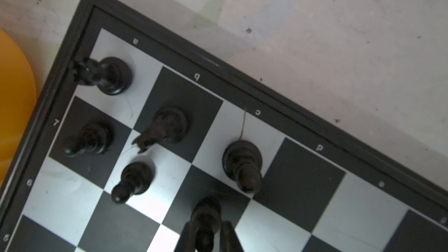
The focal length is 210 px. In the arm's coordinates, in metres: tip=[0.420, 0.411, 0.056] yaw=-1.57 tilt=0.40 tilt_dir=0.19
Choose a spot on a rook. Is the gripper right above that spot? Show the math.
Rook: at (110, 74)
Spot straight below the gripper: (204, 233)
Offset right in the image ≈ -0.044 m
Offset up in the image ≈ 0.067 m
Image right, in the arm's axes = (cos(yaw), sin(yaw)) = (cos(-1.57), sin(-1.57)) = (0.001, -1.000)
Image up, in the arm's axes = (-sin(yaw), cos(yaw)) = (1.000, 0.001)
Move = offset right × image right + offset up × image up = -0.044 × (0.001, -1.000) + 0.067 × (1.000, 0.001) = (0.067, 0.044) m
Goal = tip + move = (0.420, 0.411) + (0.067, 0.044) = (0.487, 0.455) m
Distance to move = √(0.067² + 0.044²) = 0.080 m
Lined up (within 0.02 m)? 0.080 ≥ 0.02, so no
